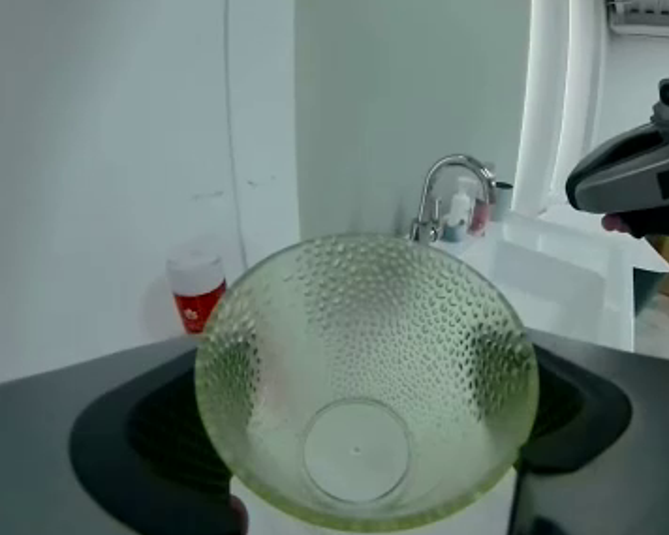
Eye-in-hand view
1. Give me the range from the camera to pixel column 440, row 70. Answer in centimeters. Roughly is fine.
71 cm.
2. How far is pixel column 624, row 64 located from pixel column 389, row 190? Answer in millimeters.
4723 mm.
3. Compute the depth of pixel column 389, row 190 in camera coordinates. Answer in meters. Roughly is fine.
0.79 m.
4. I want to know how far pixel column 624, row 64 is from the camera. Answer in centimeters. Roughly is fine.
204 cm.
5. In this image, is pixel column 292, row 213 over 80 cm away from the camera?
Nope.
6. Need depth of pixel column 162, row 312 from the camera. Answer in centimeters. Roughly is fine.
39 cm.
